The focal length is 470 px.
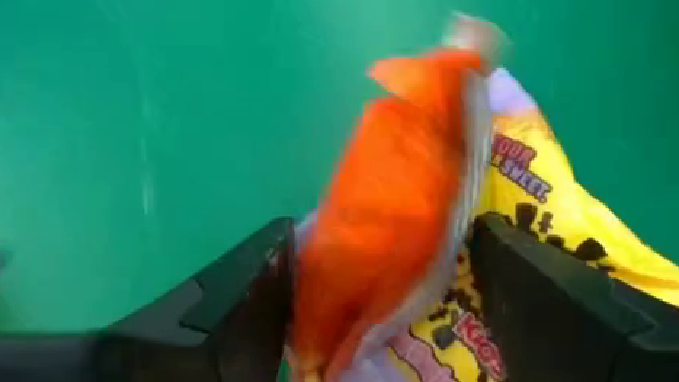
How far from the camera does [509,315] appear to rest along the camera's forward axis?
0.296ft

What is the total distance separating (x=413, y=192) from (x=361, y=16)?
5.2 centimetres

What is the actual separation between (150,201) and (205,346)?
65mm

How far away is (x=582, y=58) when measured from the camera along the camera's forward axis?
0.115 meters

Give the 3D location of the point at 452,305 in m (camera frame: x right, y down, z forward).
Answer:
(0.024, 0.025, 0.103)

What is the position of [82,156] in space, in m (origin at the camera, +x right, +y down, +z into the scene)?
(-0.064, -0.009, 0.115)

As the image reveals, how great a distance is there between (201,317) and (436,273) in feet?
0.174

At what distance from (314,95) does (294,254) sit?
0.040 metres

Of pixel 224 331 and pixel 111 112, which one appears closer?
pixel 224 331

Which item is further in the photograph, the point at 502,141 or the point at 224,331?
the point at 502,141

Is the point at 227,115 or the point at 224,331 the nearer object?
the point at 224,331

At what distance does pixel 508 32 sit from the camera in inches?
4.61

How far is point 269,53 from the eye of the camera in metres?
0.119

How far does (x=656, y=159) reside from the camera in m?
0.110

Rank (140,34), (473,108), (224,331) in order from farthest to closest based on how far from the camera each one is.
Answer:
(140,34) → (473,108) → (224,331)

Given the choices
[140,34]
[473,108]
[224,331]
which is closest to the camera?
[224,331]

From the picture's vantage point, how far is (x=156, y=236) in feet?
0.364

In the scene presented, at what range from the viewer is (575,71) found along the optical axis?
114 mm

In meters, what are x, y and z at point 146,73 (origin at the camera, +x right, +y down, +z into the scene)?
(-0.050, -0.030, 0.119)

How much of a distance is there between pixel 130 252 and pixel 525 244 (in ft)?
0.285

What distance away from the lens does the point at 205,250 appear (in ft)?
0.360

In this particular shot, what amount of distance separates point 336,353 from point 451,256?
0.102 ft

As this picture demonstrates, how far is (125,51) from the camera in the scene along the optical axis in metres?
0.120
